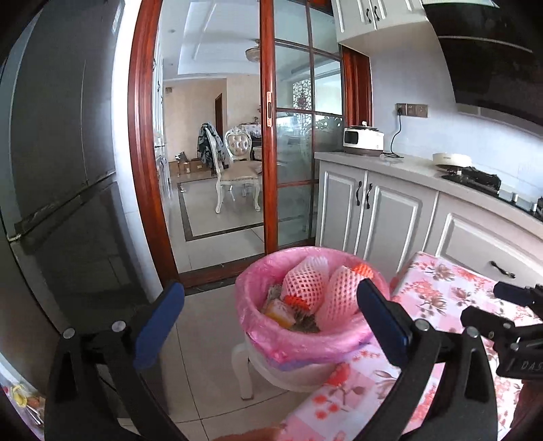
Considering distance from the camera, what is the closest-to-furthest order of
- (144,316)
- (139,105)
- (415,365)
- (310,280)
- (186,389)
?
1. (415,365)
2. (144,316)
3. (310,280)
4. (186,389)
5. (139,105)

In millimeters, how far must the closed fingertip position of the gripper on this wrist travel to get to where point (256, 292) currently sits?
259

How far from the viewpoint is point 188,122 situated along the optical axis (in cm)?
468.6

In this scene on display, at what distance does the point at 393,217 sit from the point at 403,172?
217 mm

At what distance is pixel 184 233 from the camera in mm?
2036

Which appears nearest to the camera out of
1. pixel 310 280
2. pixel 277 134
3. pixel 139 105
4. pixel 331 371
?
pixel 331 371

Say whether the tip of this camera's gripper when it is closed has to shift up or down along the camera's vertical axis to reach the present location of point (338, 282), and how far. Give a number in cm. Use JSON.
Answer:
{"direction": "down", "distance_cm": 6.0}

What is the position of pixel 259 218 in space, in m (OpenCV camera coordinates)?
(-0.130, -0.054, 2.370)

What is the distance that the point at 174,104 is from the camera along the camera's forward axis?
4.28m

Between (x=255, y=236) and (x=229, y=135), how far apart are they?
6.910 feet

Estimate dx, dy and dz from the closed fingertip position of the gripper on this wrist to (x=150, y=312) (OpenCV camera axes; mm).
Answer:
(-52, 4, -57)

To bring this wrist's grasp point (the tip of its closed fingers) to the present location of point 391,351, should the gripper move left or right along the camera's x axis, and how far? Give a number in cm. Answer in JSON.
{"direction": "right", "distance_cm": 5.0}

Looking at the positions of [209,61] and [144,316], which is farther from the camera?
[209,61]

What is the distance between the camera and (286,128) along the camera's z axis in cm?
124.7

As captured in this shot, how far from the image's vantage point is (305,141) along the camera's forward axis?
1.35 meters

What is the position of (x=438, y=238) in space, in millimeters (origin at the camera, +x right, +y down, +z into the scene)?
(652, 61, 622)

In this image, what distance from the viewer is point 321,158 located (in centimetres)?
117.5

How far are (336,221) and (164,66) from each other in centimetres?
402.6

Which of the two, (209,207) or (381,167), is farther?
(209,207)

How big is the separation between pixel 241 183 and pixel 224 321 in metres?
1.76

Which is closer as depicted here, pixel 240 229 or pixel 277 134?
pixel 277 134

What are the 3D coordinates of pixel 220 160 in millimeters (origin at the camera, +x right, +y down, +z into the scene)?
(-625, -766, 2426)

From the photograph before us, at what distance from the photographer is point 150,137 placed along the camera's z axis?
881 mm

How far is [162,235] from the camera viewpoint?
107.2 cm

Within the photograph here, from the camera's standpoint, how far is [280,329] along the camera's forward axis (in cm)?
24.4

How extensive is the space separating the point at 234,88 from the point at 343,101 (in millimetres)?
3838

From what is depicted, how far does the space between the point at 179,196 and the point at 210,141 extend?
153.7 centimetres
